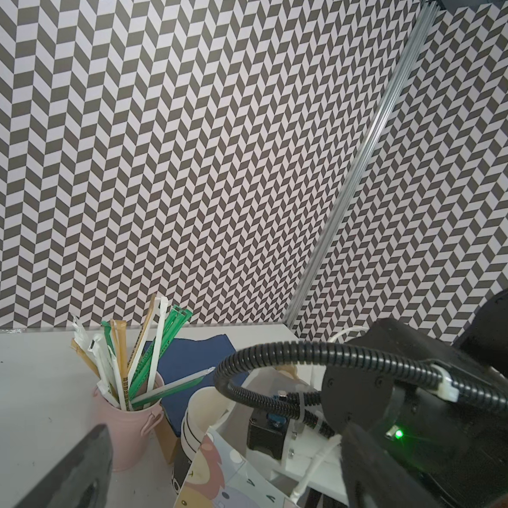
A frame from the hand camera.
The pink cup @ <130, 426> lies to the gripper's left.
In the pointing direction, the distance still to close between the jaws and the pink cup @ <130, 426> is 201 mm.
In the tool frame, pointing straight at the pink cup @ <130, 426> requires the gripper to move down.
